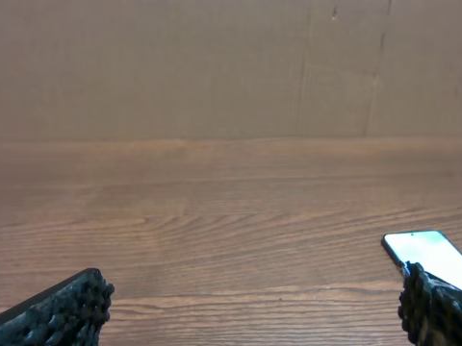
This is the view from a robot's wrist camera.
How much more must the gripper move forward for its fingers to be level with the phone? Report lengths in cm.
21.0 cm
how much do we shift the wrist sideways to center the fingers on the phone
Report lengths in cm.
18.8 cm right
